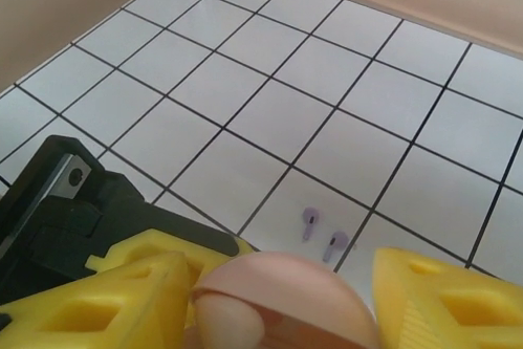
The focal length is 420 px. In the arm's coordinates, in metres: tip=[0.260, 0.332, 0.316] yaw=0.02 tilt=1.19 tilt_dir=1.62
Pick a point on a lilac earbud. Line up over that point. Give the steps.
Lilac earbud: pixel (309, 214)
Going straight down, the gripper lands at: (280, 272)
Gap right in the image ≈ 0.012 m
Gap up in the image ≈ 0.171 m
Image right, in the arm's axes = (cos(yaw), sin(yaw)) = (cos(0.02), sin(0.02)) = (1.000, 0.020)
Image up, in the arm's axes = (-sin(yaw), cos(yaw)) = (-0.020, 1.000)
Move = gap right · image right + gap up · image up = 0.012 · (1.000, 0.020) + 0.171 · (-0.020, 1.000) = (0.009, 0.171) m
New position = tip + move = (0.260, 0.332) + (0.009, 0.171) = (0.269, 0.503) m
Distance to move = √(0.009² + 0.171²) = 0.171 m
Lined up before the move (within 0.02 m)? 0.171 ≥ 0.02, so no
